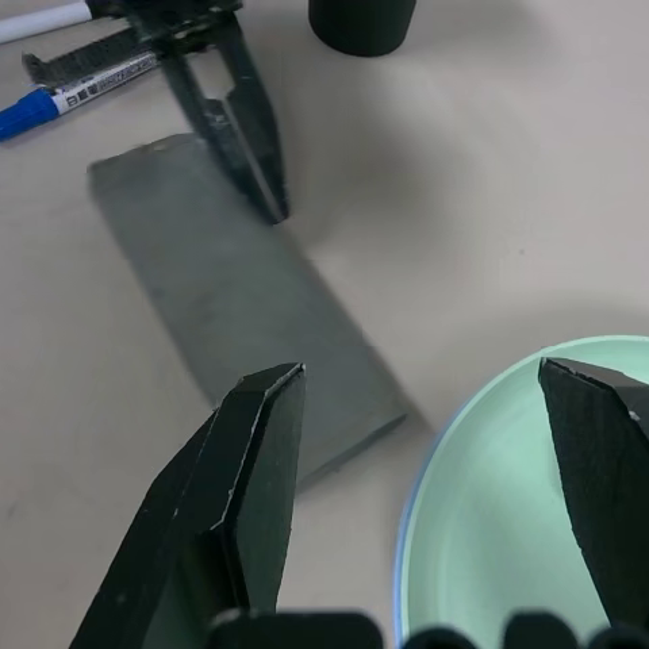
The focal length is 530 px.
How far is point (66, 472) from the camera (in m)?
0.18
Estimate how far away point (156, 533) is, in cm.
6.0
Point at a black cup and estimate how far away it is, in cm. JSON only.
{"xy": [361, 20], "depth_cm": 25.8}
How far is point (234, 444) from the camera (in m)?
0.07
